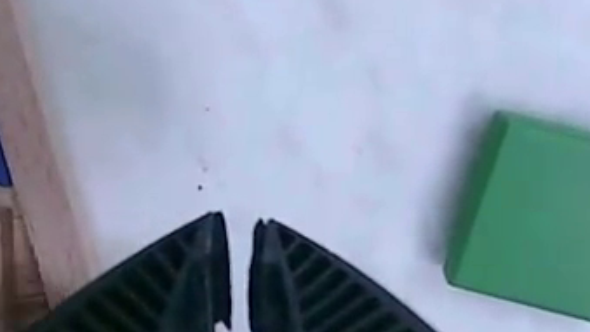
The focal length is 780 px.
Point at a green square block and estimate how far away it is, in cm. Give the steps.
Location: (564, 214)
Edges: (538, 308), (587, 130)
Size in pixels = sqrt((587 - 538)^2 + (308 - 130)^2) = 185 px
Physical size ≈ 3.6 cm
Depth = focal length * physical size / size in pixels = 780 * 3.6 / 185 = 15.2 cm
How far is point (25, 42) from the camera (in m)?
0.147
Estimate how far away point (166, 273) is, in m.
0.113
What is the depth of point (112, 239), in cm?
16.4
